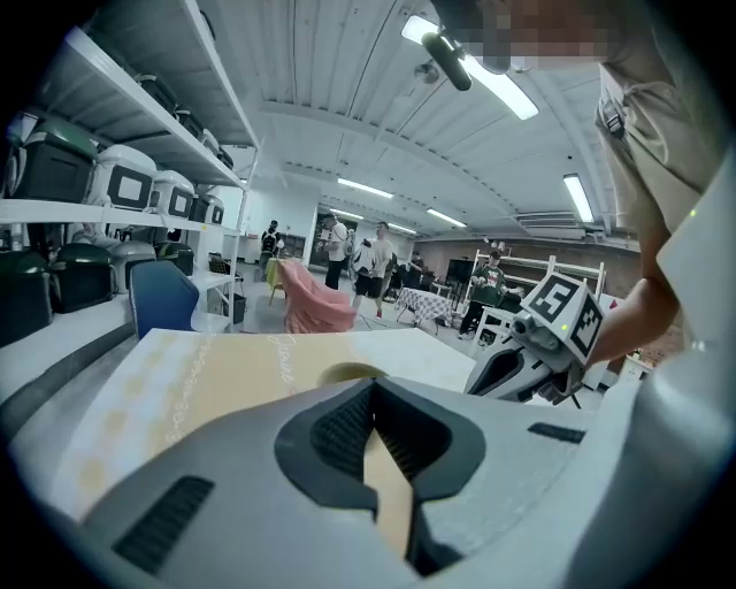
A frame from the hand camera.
- From the camera, how far is pixel (421,203)? Report lengths in feet. Reply in plain English.
- Approximately 14.4ft.
- From the camera, how far is pixel (467,183)? Report lengths in feet. Reply in plain English.
- Approximately 8.3ft.
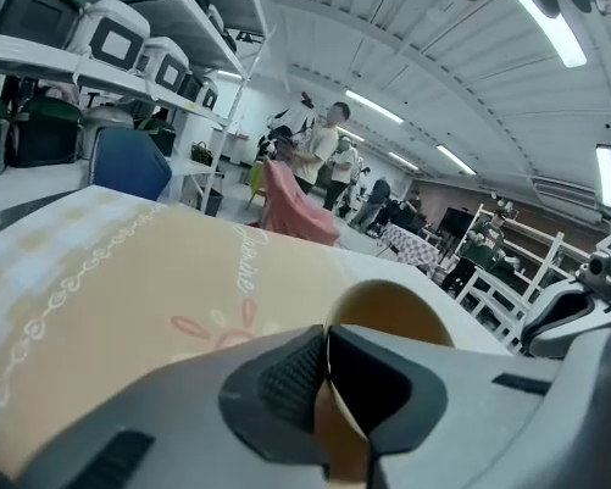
- From the camera, how far is pixel (212,198)? Report lengths in feet. Reply in plain English.
- Approximately 5.9ft.
- From the camera, how far is pixel (165,268)? Report lengths in feet. Reply in plain English.
- Approximately 0.5ft.
